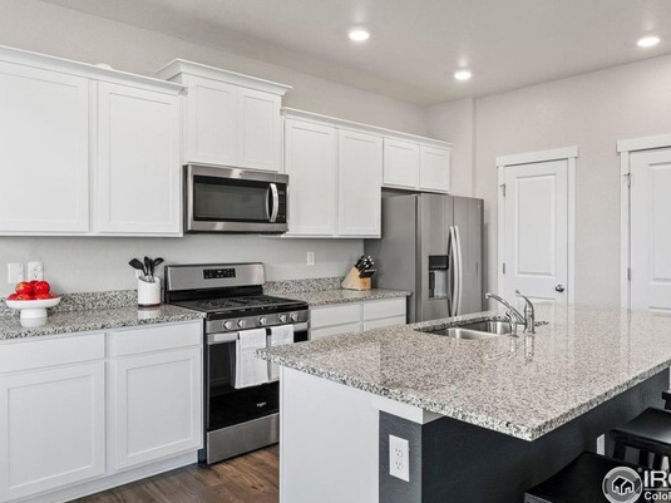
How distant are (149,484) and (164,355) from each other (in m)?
0.68

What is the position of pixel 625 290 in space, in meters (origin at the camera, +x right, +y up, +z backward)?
(2.22, -0.30, -4.01)

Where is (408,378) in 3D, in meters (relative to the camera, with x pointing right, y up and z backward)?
(0.22, -0.38, -1.59)

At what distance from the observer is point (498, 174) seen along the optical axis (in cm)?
481

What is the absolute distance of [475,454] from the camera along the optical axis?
166cm

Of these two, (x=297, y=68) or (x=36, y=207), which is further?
(x=297, y=68)

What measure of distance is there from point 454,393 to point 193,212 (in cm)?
230

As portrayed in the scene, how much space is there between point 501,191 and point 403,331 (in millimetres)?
2797

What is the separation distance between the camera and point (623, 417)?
2477 millimetres

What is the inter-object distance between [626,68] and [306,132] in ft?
8.13

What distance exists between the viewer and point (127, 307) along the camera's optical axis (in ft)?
10.8

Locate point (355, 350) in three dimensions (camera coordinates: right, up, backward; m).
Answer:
(0.08, -0.37, -1.99)

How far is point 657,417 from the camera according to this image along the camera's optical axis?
6.68ft

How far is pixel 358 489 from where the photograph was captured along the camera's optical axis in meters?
1.69

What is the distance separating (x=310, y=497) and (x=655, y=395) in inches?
79.0

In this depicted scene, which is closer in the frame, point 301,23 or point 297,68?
point 301,23

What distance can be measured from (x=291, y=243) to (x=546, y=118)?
2398mm

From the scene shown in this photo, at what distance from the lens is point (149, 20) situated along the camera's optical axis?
3.36 m

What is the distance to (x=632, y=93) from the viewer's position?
3992mm

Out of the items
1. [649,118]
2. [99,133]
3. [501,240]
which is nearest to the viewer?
[99,133]

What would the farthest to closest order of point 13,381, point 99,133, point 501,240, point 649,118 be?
point 501,240 > point 649,118 > point 99,133 > point 13,381

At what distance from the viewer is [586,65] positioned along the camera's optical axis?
4.07 m
